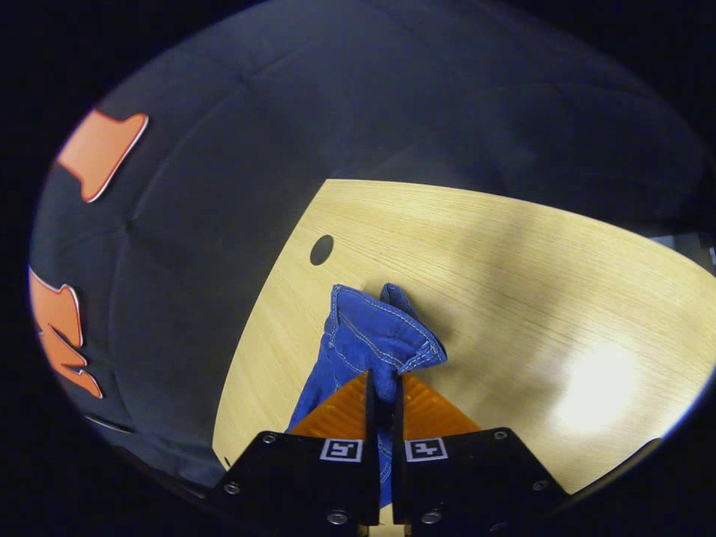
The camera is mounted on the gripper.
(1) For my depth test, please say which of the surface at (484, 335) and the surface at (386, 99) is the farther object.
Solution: surface at (386, 99)
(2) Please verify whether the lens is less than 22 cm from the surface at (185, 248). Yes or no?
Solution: no
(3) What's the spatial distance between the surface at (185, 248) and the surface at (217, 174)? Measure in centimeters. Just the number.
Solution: 16.1
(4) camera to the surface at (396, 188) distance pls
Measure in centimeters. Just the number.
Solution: 37.6
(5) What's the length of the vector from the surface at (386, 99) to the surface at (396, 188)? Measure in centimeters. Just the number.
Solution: 26.7
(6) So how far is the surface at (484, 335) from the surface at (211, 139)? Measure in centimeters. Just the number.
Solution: 50.5
